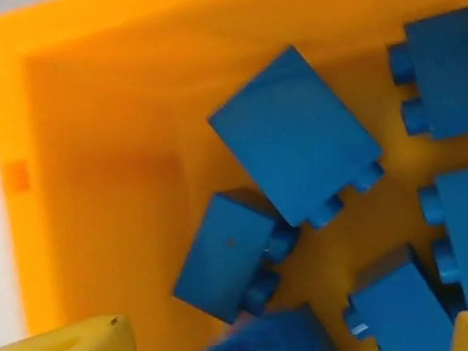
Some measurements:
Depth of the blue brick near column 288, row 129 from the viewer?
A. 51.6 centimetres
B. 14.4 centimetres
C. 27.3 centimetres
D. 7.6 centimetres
B
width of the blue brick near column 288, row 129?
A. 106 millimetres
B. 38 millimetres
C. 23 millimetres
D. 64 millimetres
B
